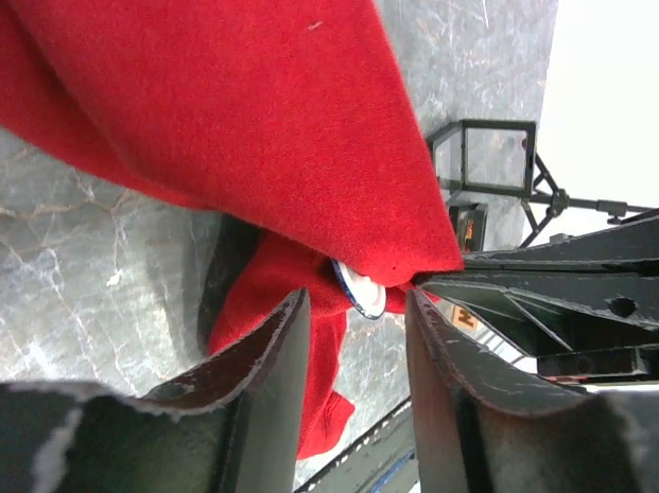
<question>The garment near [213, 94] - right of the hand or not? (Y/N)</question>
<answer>N.</answer>
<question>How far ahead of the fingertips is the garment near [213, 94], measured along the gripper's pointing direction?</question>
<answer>43 millimeters.</answer>
